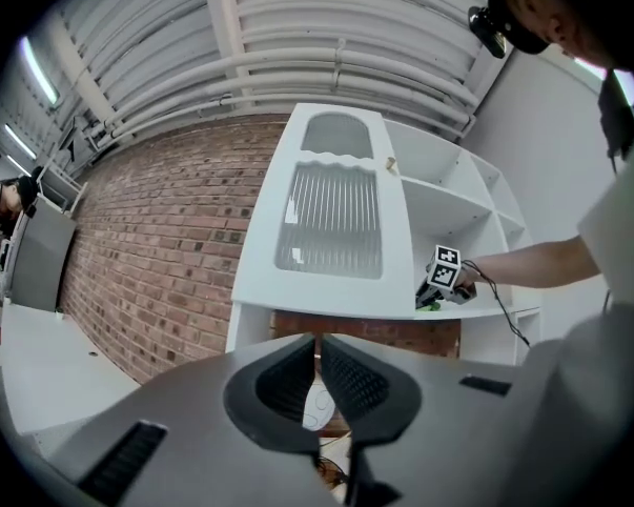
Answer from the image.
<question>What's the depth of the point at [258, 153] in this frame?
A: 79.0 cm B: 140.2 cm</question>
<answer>A</answer>
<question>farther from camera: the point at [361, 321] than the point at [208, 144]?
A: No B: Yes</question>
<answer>A</answer>
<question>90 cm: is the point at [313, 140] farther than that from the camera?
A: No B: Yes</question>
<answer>A</answer>
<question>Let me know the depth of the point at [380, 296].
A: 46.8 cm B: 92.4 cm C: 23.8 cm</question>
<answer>C</answer>
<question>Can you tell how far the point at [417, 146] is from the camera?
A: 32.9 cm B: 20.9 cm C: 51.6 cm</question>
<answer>C</answer>
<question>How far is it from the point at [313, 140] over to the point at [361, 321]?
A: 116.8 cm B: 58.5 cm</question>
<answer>B</answer>
